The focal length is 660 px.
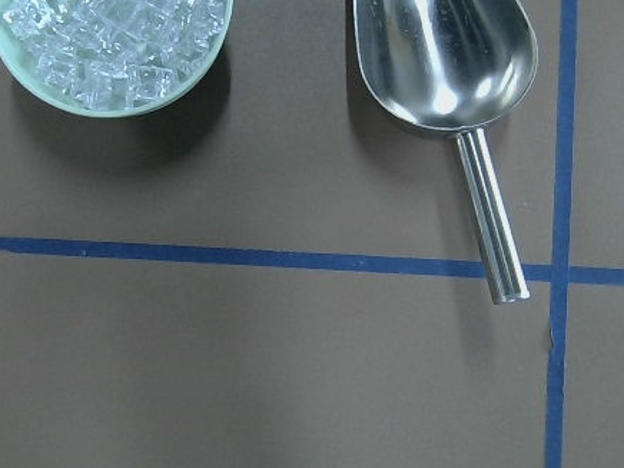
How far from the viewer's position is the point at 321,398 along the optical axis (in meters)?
0.40

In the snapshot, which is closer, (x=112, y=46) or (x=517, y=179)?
(x=112, y=46)

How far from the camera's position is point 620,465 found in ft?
1.32

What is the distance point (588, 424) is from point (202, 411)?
0.753 feet

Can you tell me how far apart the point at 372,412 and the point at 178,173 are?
0.611 ft

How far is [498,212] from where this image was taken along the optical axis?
35.5 centimetres

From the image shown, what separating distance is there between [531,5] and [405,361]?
231 millimetres

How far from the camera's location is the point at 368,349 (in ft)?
1.32

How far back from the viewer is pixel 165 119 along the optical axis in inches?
15.88

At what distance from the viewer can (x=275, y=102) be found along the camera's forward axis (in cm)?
40.5

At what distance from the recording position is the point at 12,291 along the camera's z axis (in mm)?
397

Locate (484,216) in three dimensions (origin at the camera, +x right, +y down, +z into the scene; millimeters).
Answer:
(91, -9, 356)

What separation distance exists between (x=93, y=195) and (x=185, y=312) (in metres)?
0.09

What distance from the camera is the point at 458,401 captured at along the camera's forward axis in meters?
0.40

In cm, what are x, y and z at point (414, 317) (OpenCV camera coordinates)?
(6.1, 5.0, 40.2)

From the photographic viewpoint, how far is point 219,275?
1.314 feet

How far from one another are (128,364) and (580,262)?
279 millimetres

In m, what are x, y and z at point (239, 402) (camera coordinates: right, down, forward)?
(-0.044, 0.102, 0.398)

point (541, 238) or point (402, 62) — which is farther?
point (541, 238)

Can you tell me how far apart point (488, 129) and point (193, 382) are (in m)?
0.23
